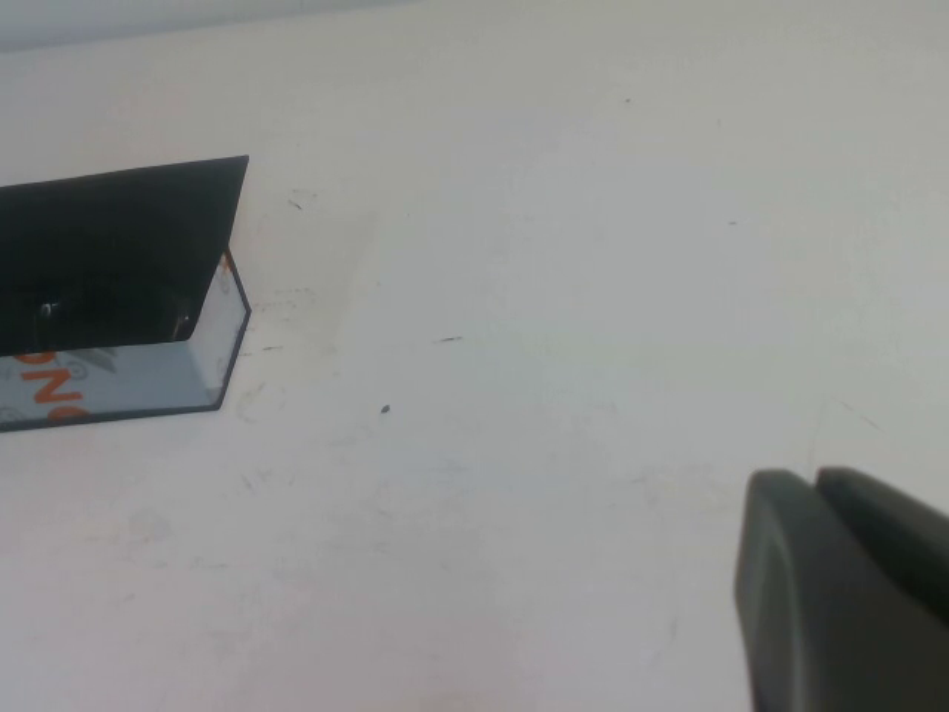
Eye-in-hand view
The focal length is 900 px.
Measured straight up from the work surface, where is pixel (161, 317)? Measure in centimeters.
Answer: around 3.5 centimetres
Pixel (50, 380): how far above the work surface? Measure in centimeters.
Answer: around 2.4 centimetres
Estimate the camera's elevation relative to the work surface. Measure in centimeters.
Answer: around 23.7 centimetres
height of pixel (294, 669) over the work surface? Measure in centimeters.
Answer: around 0.0 centimetres
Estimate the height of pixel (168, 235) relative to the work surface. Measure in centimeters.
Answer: around 4.2 centimetres
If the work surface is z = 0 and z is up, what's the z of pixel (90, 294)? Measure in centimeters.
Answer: around 3.7 centimetres
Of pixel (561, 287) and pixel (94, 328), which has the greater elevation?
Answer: pixel (94, 328)
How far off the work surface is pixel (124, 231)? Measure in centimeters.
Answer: around 4.4 centimetres
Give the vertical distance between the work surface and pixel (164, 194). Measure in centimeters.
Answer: around 4.7 centimetres
